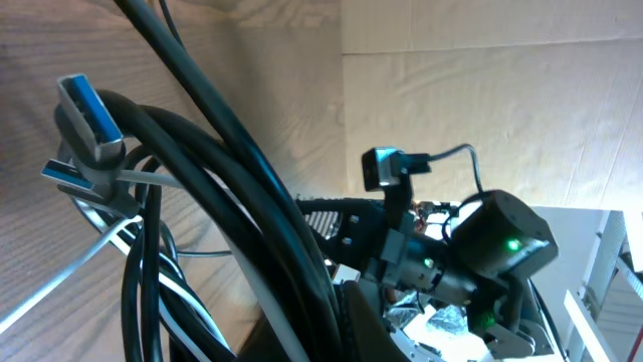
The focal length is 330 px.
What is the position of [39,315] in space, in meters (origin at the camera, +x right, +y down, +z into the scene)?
(-0.161, 0.075, 0.183)

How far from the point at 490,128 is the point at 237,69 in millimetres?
692

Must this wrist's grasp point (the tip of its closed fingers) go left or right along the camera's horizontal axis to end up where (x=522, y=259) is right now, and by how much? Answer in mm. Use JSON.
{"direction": "right", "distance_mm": 163}

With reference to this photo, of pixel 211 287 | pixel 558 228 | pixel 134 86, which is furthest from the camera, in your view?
pixel 558 228

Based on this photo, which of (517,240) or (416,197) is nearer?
(517,240)

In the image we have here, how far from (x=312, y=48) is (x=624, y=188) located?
837 mm

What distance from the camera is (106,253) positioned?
0.221m

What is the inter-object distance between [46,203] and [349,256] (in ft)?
0.689

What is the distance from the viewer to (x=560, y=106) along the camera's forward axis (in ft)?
2.512

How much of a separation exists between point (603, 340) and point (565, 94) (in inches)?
147.41

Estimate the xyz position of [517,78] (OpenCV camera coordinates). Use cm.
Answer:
(45.8, -24.3, 76.5)

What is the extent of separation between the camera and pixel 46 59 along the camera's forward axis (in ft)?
0.587

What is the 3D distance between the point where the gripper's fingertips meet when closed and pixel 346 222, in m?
0.195

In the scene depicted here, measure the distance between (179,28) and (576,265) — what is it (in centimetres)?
431.1

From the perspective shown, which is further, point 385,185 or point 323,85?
point 323,85

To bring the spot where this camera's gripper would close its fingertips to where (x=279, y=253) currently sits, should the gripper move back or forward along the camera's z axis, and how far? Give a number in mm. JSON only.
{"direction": "back", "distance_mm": 28}

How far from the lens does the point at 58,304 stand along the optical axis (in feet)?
0.631

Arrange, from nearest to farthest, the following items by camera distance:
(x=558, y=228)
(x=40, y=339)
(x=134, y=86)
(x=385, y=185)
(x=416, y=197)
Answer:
(x=40, y=339) → (x=134, y=86) → (x=385, y=185) → (x=416, y=197) → (x=558, y=228)

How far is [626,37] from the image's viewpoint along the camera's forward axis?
2.243ft

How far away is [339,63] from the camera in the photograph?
0.806 metres

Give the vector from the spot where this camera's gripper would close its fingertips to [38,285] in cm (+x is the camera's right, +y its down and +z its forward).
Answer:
(-15.9, 2.4, 8.6)

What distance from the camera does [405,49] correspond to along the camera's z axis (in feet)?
2.620

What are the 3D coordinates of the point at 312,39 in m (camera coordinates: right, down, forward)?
(-0.021, -0.266, 0.611)

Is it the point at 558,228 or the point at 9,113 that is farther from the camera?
the point at 558,228

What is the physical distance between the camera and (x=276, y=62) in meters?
0.465

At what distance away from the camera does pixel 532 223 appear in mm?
265

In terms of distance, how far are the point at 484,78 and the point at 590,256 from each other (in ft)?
11.886
